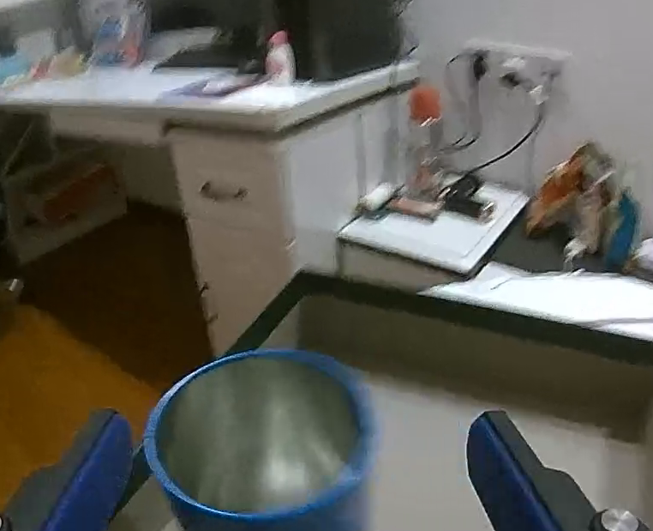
depth offset the spot at 209,391 relative to the cup seen at 264,515 (m): 0.046
distant one of the spot at 187,383, the spot at 25,80: spot at 25,80
d(the spot at 25,80, the cup seen at 264,515) (m): 2.087
distance camera to the spot at 410,196 (m): 1.170
